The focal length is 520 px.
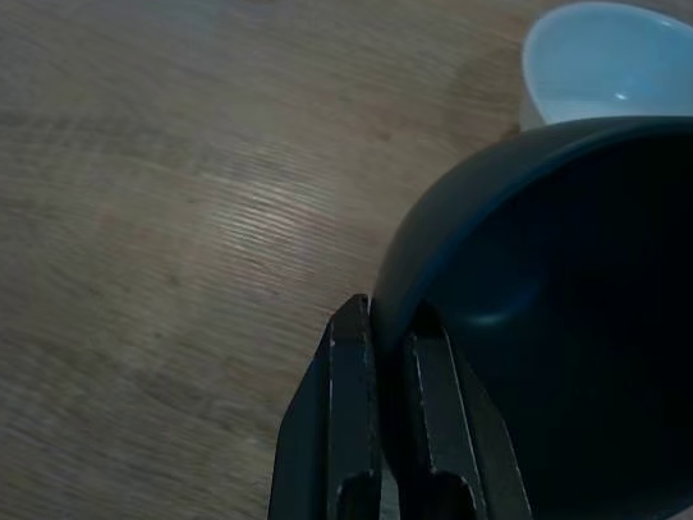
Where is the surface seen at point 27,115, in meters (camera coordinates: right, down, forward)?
(-0.137, -0.062, 0.222)

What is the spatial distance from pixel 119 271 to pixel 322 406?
154 millimetres

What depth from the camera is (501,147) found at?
82 millimetres

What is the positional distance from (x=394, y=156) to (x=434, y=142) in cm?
2.6

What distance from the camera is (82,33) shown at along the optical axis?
25.3cm

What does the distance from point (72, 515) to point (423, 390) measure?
14.0cm

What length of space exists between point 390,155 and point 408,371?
0.197 m

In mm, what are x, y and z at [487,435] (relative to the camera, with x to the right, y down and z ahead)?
(16, 20, 62)

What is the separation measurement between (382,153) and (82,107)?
0.454 feet

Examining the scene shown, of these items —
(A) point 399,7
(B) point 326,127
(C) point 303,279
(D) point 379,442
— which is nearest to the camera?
(D) point 379,442

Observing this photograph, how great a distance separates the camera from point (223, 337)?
191mm

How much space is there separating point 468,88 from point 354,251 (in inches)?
5.26

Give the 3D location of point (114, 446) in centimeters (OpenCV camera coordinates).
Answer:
(-7.3, 5.9, 16.6)

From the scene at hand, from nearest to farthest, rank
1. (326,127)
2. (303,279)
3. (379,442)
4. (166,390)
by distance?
(379,442), (166,390), (303,279), (326,127)

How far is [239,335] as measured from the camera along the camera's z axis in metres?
0.193

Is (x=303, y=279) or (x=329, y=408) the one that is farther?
(x=303, y=279)

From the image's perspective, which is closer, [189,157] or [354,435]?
[354,435]

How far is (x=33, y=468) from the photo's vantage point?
0.159 metres

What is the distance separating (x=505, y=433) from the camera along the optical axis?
6.2 centimetres

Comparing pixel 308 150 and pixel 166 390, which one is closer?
pixel 166 390

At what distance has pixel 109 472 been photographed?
0.163m

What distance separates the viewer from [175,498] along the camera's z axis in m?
0.163

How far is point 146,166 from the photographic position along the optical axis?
0.222m
